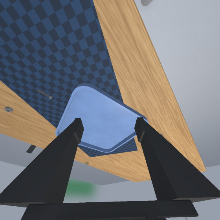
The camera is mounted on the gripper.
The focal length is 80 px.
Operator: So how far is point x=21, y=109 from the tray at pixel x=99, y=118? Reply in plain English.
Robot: Best guess: 25.2 cm.
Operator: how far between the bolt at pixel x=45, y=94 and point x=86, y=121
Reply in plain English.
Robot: They're about 14.0 cm apart.
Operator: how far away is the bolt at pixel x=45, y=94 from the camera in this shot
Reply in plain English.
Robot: Around 22.3 cm.
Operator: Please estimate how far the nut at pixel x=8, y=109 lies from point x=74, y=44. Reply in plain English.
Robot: ~28.5 cm
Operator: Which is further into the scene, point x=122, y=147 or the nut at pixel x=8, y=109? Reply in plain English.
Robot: Point x=122, y=147, I'd say.
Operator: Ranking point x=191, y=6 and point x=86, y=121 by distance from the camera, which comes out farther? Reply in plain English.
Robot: Probably point x=191, y=6.
